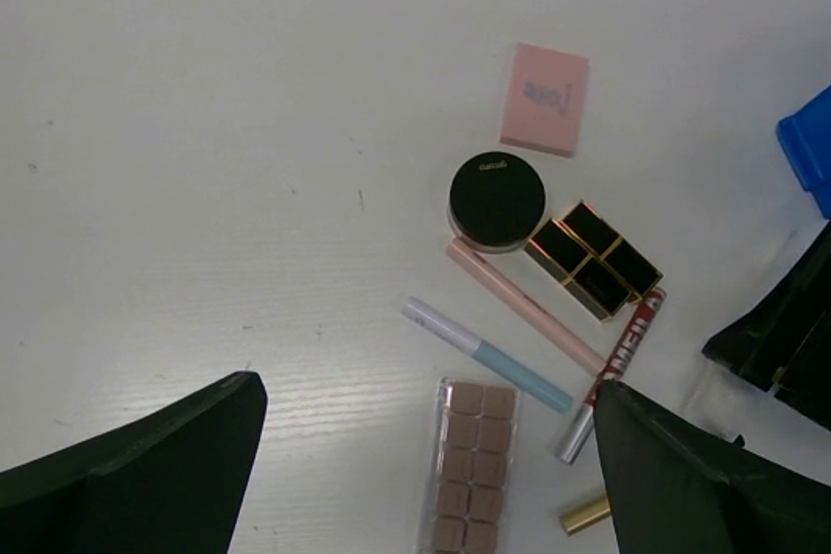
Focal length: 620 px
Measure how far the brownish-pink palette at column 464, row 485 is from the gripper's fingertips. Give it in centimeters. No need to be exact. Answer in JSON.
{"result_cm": 25}
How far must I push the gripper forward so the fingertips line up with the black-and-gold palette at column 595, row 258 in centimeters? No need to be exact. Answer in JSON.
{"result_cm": 20}
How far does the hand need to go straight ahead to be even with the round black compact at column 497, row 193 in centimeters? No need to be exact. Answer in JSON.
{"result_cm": 23}
